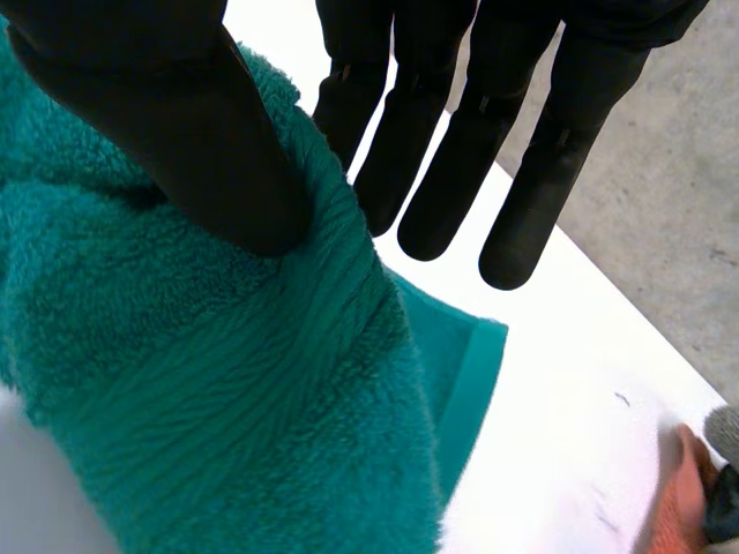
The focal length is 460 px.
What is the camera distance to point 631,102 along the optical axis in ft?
1.66
